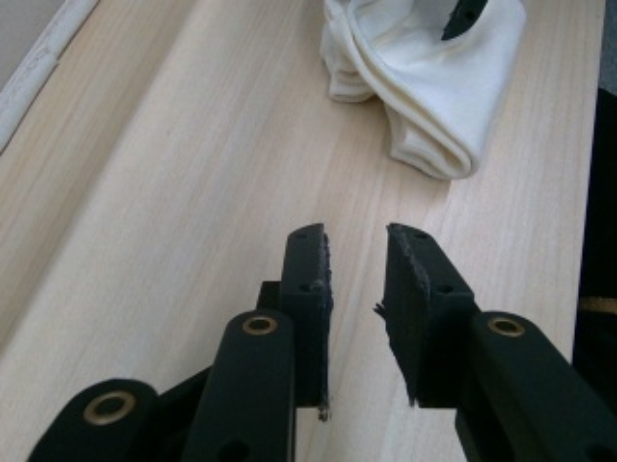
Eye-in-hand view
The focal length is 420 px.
closest between the spot at (454, 401) and the spot at (147, 187) = The spot at (454, 401)
the spot at (525, 233) depth estimate = 16.4 cm
the spot at (463, 102) depth value = 16.1 cm
the spot at (2, 151) distance from lens = 15.9 cm
viewer distance to the spot at (68, 85) = 17.0 cm
